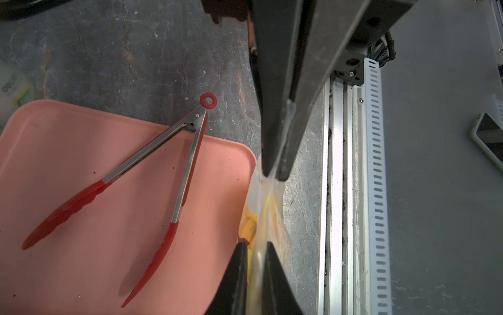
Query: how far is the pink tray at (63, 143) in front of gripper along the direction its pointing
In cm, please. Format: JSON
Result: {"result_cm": 14.1}
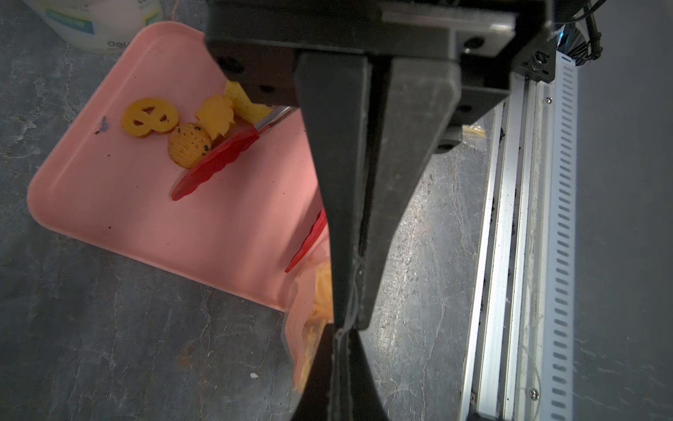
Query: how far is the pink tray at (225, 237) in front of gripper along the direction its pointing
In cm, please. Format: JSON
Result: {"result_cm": 12.4}
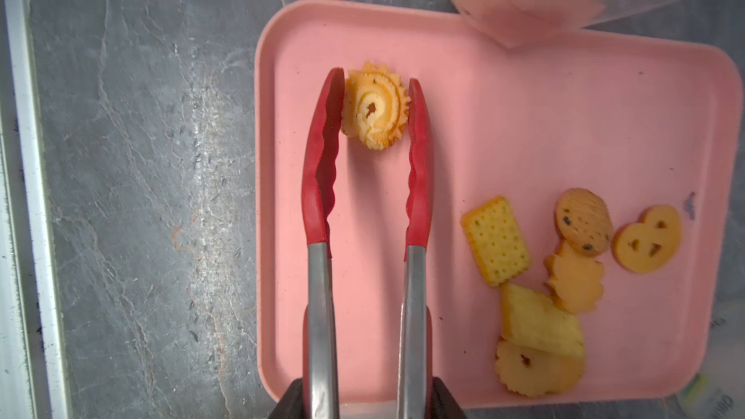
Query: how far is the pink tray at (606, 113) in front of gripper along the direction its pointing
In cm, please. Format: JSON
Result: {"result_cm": 13.9}
